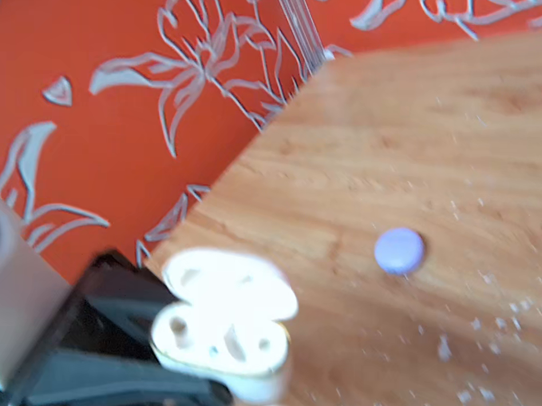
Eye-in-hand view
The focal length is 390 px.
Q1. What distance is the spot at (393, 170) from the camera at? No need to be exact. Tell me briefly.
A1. In this image, the depth of the spot at (393, 170) is roughly 50 centimeters.

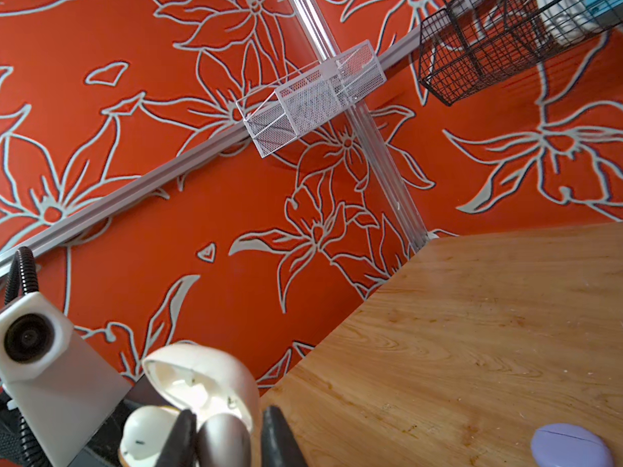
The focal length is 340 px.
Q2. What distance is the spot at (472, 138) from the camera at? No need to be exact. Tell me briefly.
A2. In this image, the depth of the spot at (472, 138) is roughly 75 centimeters.

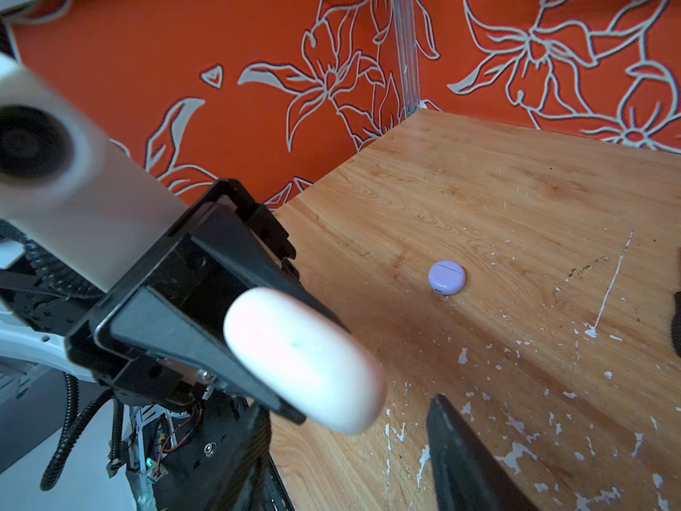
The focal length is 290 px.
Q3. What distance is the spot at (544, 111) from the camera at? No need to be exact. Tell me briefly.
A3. In this image, the depth of the spot at (544, 111) is roughly 58 centimeters.

